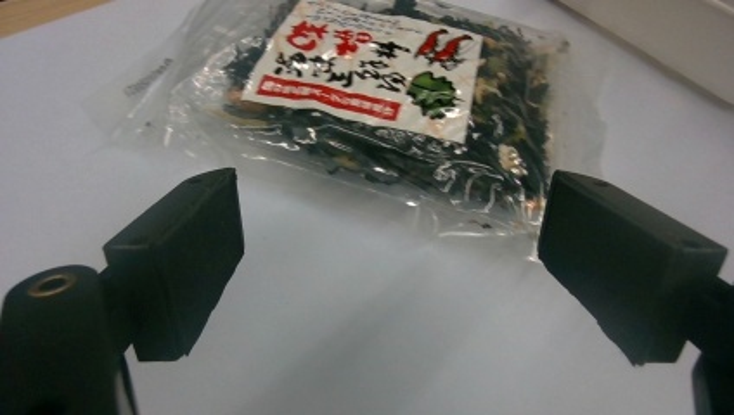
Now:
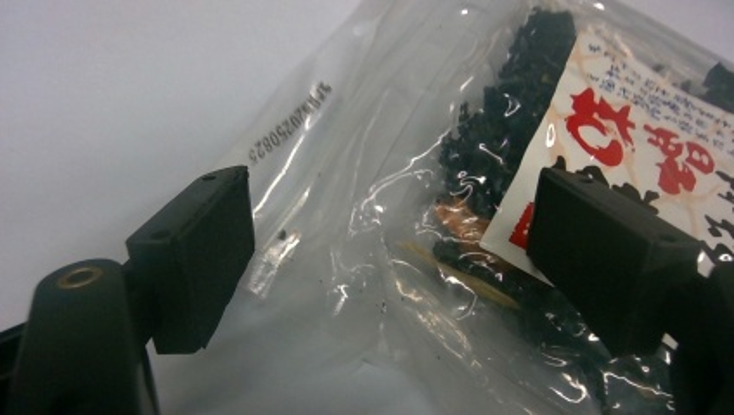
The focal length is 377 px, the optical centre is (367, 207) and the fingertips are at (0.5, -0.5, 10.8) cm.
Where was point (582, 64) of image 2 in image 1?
[301, 11]
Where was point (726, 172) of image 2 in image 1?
[378, 40]
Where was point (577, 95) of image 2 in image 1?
[295, 25]
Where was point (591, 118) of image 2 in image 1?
[301, 33]
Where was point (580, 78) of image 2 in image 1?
[299, 17]
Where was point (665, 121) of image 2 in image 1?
[348, 26]
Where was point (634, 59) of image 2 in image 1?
[335, 2]
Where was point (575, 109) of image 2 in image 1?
[293, 31]
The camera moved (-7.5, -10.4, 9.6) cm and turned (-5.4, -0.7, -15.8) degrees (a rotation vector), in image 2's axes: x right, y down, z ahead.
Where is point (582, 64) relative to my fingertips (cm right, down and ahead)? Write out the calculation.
Same point in image 1: (301, 11)
Lens distortion: small
Without the rotation = (301, 11) rotated by (5.4, 0.7, 15.8) degrees = (366, -47)
Disparity in x = 366 - 582 = -216 px
Pixels from centre = 366 - 367 = -1 px
Depth = (focal length · move right - pixels from centre · move ahead) / disparity = (377 · (-7.5) - (-1) · 9.6) / (-216) = (-2827.5 - (-9.6)) / (-216) = -2817.9 / (-216) = 13.0 cm
Right of the camera = (x - centre x) · depth / focal length = (582 - 367) · 13.0 / 377 = 7.4 cm
Down from the camera = (y - centre y) · depth / focal length = (64 - 207) · 13.0 / 377 = -4.9 cm
Offset = (right, down, depth) - fingertips = (7.4, -4.9, 13.0) - (0.5, -0.5, 10.8) = (6.9, -4.4, 2.2) cm
If I closed now, would that point be between the fingertips? no
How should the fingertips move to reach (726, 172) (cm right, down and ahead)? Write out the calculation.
Same point in image 1: (378, 40)
Lens distortion: small
Without the rotation = (378, 40) rotated by (5.4, 0.7, 15.8) degrees = (435, 6)
Disparity in x = 435 - 726 = -291 px
Pixels from centre = 435 - 367 = 68 px
Depth = (focal length · move right - pixels from centre · move ahead) / disparity = (377 · (-7.5) - 68 · 9.6) / (-291) = (-2827.5 - 652.8) / (-291) = -3480.3 / (-291) = 12.0 cm
Right of the camera = (x - centre x) · depth / focal length = (726 - 367) · 12.0 / 377 = 11.4 cm
Down from the camera = (y - centre y) · depth / focal length = (172 - 207) · 12.0 / 377 = -1.1 cm
Offset = (right, down, depth) - fingertips = (11.4, -1.1, 12.0) - (0.5, -0.5, 10.8) = (10.9, -0.6, 1.2) cm
If I closed now, would that point be between the fingertips? no
